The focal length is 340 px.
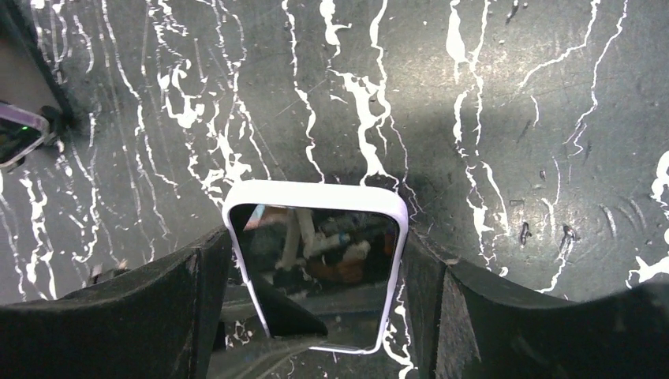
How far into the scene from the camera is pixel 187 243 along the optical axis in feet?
0.878

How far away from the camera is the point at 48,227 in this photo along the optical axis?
313 mm

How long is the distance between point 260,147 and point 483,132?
139mm

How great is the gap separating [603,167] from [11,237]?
48.6 centimetres

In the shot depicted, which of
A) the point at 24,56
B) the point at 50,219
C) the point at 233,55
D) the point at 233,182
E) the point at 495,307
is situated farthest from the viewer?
the point at 50,219

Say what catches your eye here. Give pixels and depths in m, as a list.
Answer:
- phone (315, 261): 0.150 m

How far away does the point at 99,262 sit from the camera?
11.96 inches

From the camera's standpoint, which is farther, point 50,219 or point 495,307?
point 50,219

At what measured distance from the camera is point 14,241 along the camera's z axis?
333 mm

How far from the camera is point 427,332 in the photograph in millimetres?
107

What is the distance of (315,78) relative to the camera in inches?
8.23

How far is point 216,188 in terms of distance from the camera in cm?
24.8

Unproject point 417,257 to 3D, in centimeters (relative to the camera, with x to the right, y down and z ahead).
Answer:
(2.9, 2.3, 12.0)

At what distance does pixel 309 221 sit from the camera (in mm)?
138

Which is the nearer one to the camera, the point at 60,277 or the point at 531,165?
the point at 531,165

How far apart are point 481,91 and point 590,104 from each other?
52 mm

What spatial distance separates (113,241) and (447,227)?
274 mm

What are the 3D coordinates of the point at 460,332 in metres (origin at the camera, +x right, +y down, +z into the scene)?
(0.030, 0.033, 0.081)
